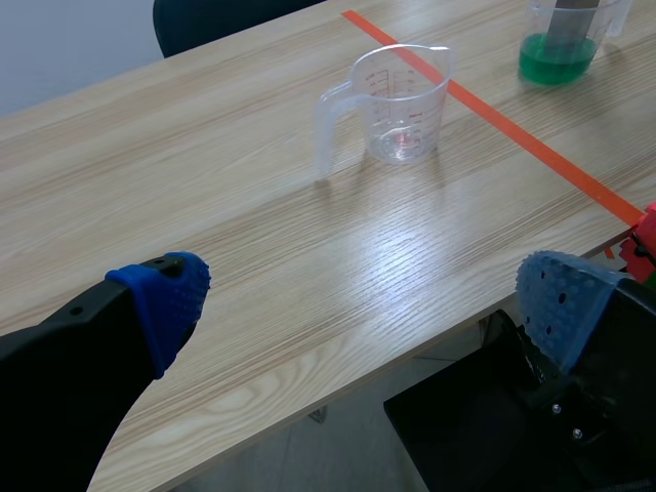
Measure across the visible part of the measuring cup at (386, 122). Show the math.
Real span ≈ 10.9 cm
Edge pixels: (374, 50), (393, 163)
Span in pixels = √((393 - 374)² + (163 - 50)²) = 115 px
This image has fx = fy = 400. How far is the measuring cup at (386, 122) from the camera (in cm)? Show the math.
Distance from the camera = focal length · real span / span in pixels = 400 · 10.9 / 115 = 37.9 cm
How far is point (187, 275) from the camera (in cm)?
9.7
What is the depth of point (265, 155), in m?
0.448
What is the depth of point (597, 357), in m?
0.087
